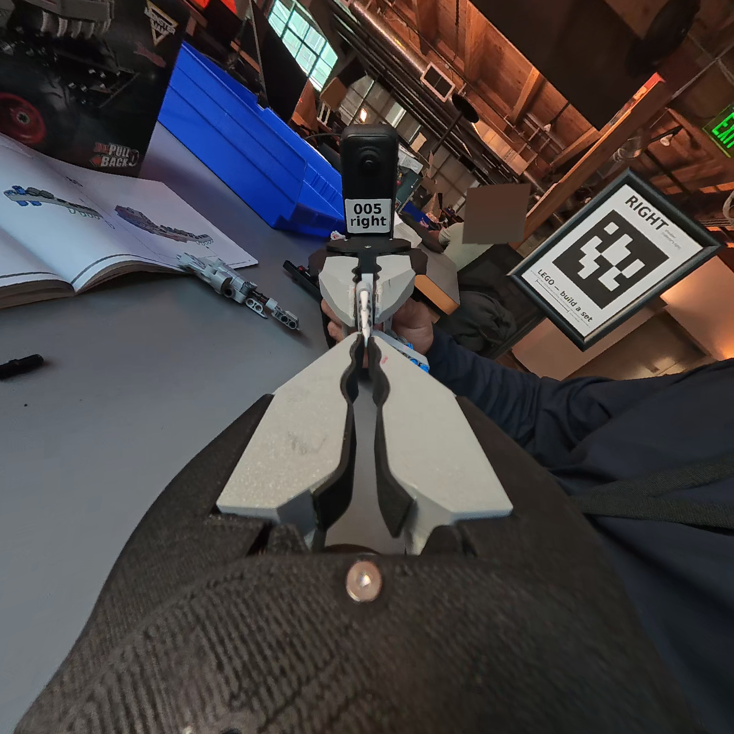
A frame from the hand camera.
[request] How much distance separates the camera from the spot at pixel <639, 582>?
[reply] 187 millimeters
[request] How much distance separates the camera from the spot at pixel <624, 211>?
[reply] 649 millimeters
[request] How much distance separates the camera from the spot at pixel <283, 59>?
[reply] 819 millimeters
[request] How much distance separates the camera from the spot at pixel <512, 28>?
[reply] 2960 millimeters
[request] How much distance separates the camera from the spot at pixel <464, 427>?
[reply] 84 millimeters
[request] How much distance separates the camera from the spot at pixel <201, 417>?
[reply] 168 millimeters
